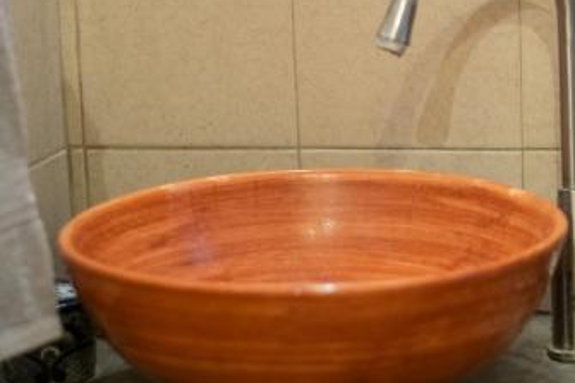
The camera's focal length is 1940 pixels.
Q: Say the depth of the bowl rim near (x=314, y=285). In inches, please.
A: It's roughly 56.1 in from the lens.
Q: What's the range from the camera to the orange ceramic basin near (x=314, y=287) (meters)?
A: 1.425 m or so.
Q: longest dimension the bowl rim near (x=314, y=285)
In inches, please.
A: 15.6 in or so.
